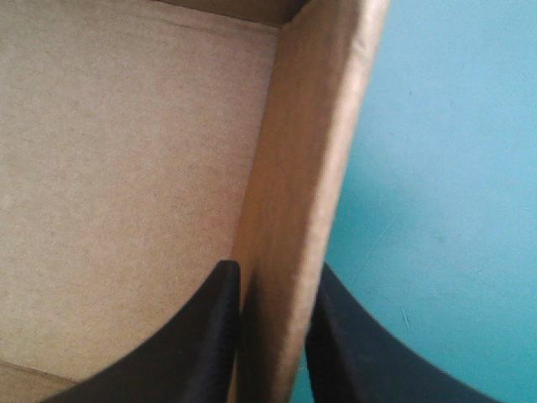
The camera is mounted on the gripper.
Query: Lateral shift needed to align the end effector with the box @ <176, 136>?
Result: Left: 3.8 centimeters
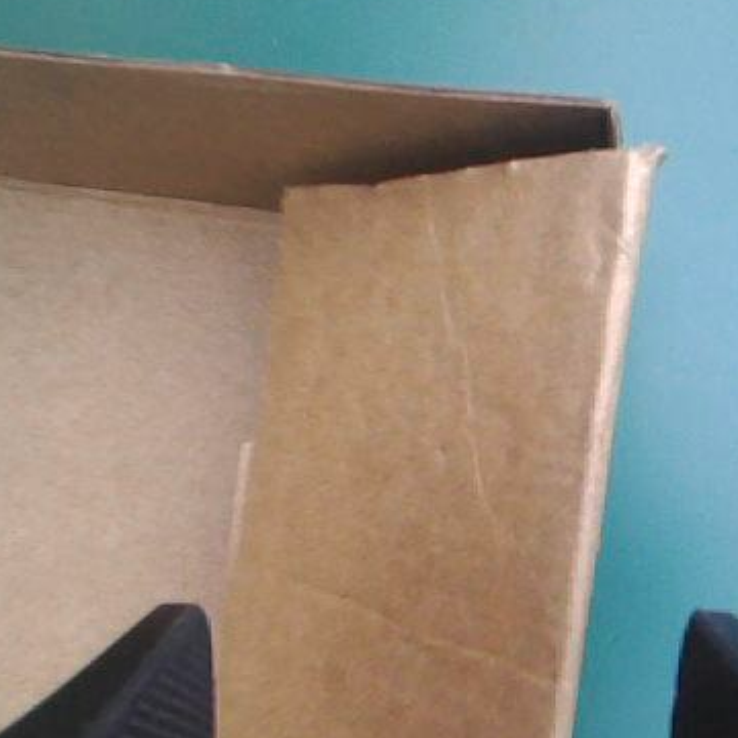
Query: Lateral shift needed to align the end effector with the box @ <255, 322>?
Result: Left: 5.0 centimeters
